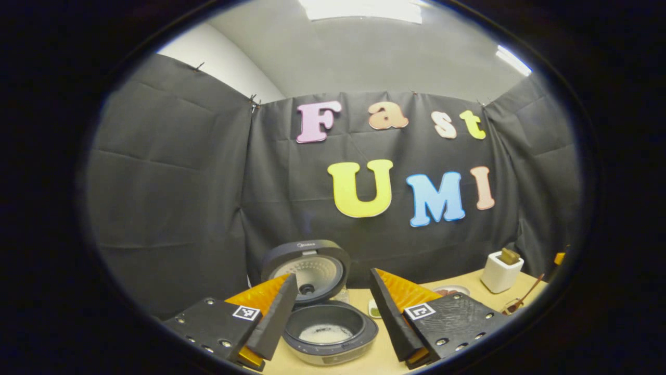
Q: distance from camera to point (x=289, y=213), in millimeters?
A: About 901 millimeters.
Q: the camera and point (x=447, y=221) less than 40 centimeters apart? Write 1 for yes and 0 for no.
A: 0
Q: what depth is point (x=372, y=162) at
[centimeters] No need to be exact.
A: 89 centimeters or so.
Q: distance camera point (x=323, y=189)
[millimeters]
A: Around 907 millimeters.
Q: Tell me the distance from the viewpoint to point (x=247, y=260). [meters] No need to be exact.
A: The camera is 0.86 meters from point (x=247, y=260).
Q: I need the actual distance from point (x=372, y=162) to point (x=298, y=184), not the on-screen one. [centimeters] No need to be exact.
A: About 44 centimeters.
